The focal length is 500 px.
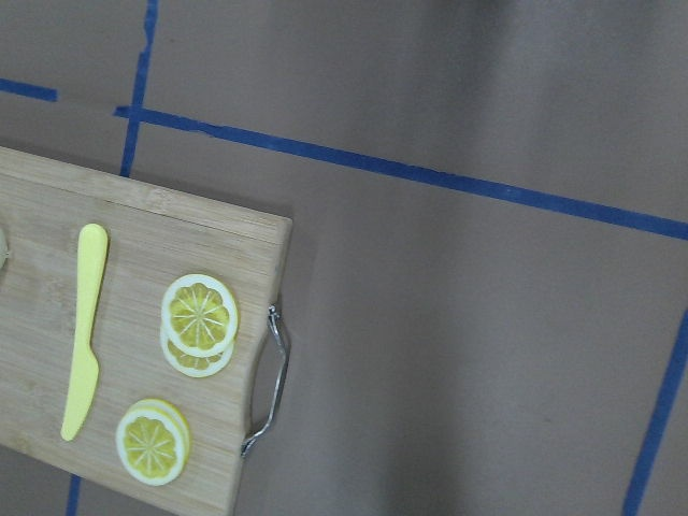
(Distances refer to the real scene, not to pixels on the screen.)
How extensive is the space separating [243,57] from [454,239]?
195 mm

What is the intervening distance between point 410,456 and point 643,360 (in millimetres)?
164

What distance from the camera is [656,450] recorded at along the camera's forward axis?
0.313 metres

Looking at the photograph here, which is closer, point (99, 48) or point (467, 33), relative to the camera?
point (467, 33)

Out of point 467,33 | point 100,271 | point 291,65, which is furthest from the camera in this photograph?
point 100,271

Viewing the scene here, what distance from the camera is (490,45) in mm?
314

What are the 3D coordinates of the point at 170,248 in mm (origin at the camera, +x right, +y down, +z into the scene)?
(-126, -5, 357)

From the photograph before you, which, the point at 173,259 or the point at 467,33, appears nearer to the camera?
the point at 467,33

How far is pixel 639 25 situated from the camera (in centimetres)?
29.5

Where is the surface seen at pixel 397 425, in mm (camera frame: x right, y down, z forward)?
(36, 119, 349)

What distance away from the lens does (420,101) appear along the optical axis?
327 mm

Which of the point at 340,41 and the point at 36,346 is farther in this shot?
the point at 36,346

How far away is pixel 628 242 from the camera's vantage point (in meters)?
0.306

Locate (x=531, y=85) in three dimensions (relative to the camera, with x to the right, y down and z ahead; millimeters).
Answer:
(116, -107, 311)

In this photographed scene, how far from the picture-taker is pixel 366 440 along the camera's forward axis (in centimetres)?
35.5

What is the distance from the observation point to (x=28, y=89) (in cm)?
39.2

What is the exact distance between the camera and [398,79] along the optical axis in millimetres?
329

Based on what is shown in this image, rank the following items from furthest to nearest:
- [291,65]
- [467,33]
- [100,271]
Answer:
[100,271] → [291,65] → [467,33]

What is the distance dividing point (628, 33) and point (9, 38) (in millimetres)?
449

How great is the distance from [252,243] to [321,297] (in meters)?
0.062

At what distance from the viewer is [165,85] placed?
36.6 cm

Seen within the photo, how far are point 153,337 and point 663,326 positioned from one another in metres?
0.343
